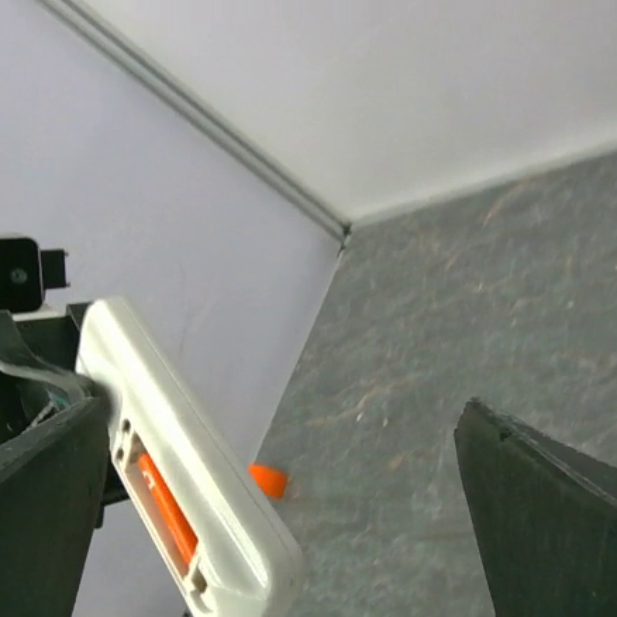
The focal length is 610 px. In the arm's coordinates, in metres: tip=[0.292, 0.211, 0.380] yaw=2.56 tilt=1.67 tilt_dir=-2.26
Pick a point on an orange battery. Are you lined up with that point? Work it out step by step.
Orange battery: pixel (173, 514)
Going straight down, the gripper lands: right of the picture
Offset right in the picture ≈ -0.060 m
Offset up in the picture ≈ 0.000 m
Picture right, in the arm's axes = (cos(yaw), sin(yaw)) = (cos(2.56), sin(2.56)) = (-0.836, 0.549)
Picture up, in the arm's axes = (-sin(yaw), cos(yaw)) = (-0.549, -0.836)
Move = offset right * picture right + offset up * picture up = -0.060 * (-0.836, 0.549) + 0.000 * (-0.549, -0.836) = (0.050, -0.033) m
Target = tip + move = (0.292, 0.211) + (0.050, -0.033) = (0.342, 0.178) m
Distance to move = sqrt(0.050^2 + (-0.033)^2) = 0.060 m
Lined up (within 0.02 m)? 0.060 >= 0.02, so no
